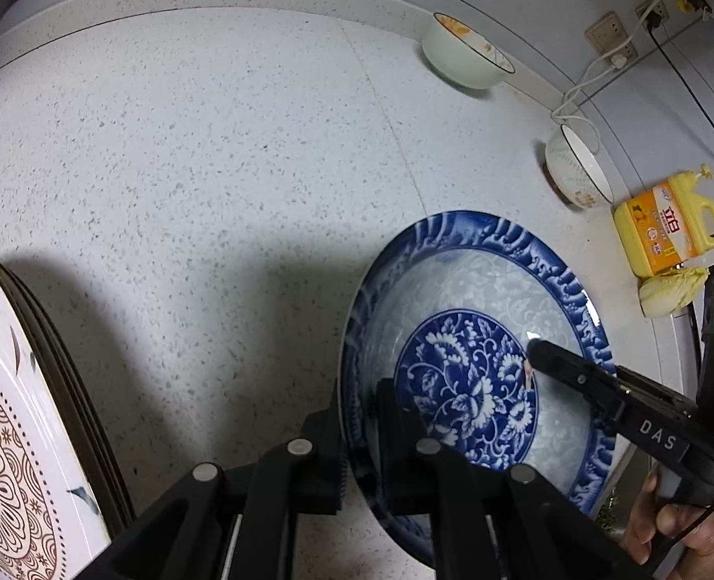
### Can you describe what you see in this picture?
A black gripper is at a blue-and-white floral plate above a speckled white countertop, with more plates at the left and bowls and a yellow jug toward the back.

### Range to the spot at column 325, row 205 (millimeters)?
~159 millimeters.

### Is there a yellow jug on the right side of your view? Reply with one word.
Yes

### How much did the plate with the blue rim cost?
I can't tell its price from the photo.

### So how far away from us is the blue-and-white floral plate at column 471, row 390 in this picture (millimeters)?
~131 millimeters.

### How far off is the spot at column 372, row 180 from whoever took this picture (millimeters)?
~179 millimeters.

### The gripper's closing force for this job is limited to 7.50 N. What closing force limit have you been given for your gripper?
7.50 N

